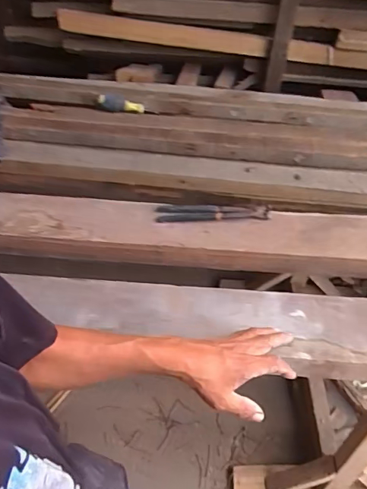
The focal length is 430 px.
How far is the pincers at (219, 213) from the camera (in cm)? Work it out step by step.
Edges: (156, 213), (270, 213)
Actual size parallel to the image plane ≈ 22.4 cm
Size in the image = 270 - 156 = 114 px
Distance from the camera = focal length × actual size / size in the image = 430 × 22.4 / 114 = 84.5 cm
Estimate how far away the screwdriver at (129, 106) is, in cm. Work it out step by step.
Edges: (95, 103), (157, 113)
Actual size parallel to the image plane ≈ 15.4 cm
Size in the image = √((157 - 95)² + (113 - 103)²) = 63 px
Distance from the camera = focal length × actual size / size in the image = 430 × 15.4 / 63 = 105.1 cm
